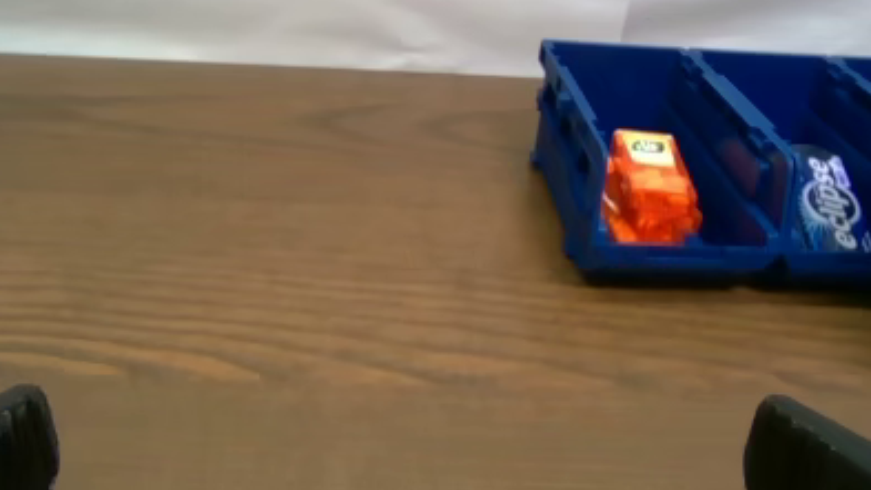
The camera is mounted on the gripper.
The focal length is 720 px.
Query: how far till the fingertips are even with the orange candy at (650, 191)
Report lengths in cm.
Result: 28.6 cm.
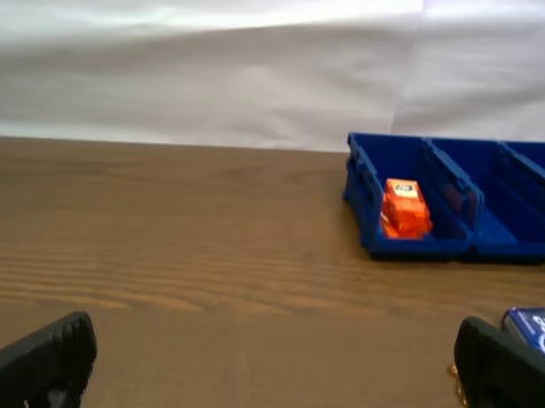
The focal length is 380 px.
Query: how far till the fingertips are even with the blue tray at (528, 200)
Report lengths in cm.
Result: 32.8 cm.
